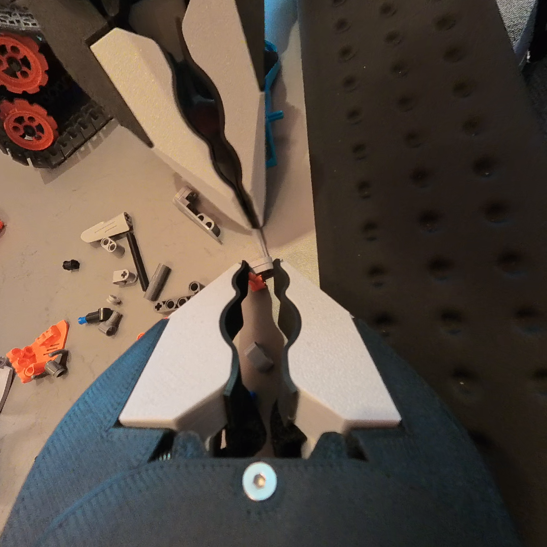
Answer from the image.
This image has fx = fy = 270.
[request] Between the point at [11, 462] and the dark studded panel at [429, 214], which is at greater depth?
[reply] the point at [11, 462]
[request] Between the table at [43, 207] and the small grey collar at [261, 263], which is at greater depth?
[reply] the table
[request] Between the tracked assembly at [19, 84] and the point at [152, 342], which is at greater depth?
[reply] the tracked assembly at [19, 84]
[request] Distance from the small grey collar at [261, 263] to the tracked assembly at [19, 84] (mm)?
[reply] 228mm
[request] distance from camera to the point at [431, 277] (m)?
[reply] 0.114m
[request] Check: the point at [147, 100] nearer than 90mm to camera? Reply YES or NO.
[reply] NO
